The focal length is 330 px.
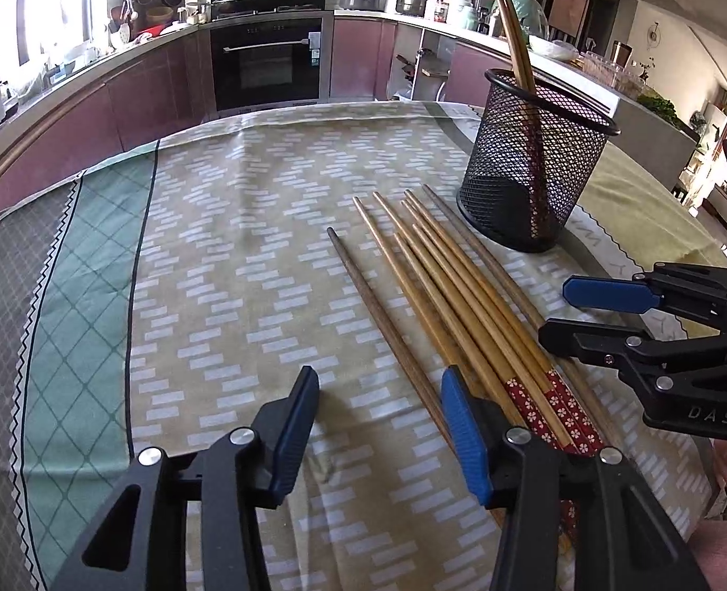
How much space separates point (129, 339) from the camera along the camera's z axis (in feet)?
0.430

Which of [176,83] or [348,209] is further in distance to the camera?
[176,83]

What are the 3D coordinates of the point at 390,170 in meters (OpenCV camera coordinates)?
(0.020, -0.096, 0.236)

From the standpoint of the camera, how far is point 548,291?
17.1cm

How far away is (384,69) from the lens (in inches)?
73.41

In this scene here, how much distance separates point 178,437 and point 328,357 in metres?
0.074

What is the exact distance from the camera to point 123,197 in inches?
7.73

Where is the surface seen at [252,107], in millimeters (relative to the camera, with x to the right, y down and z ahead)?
(-816, -1348, 1965)

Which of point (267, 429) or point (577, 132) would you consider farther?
point (577, 132)

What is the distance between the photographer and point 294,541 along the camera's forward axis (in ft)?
0.290

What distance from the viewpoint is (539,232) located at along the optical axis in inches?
7.19

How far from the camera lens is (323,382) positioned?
130mm

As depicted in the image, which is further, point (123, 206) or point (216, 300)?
point (123, 206)

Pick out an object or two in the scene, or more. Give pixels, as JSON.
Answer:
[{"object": "kitchen counter", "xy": [166, 40]}]

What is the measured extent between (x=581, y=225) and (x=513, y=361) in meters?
0.163

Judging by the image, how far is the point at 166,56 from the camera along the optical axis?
1.022 m

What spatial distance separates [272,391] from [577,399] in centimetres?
14.2

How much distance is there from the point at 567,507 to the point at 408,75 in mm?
2034
